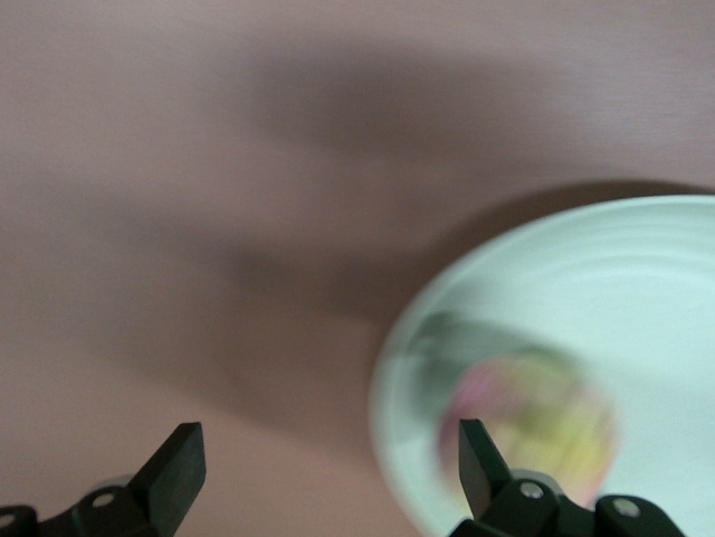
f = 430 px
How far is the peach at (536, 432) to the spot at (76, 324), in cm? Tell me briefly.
29.2 cm

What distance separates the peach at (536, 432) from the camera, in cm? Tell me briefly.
Close to 17.0 cm.

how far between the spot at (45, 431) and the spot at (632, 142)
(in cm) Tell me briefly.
It's about 44.3 cm.

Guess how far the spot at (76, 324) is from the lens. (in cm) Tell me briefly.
I'd say 29.3 cm.

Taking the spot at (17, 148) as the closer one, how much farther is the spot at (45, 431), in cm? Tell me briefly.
The spot at (45, 431) sits 9.5 cm further back.

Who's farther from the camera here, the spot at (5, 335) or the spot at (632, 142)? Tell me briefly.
The spot at (5, 335), it's more distant.

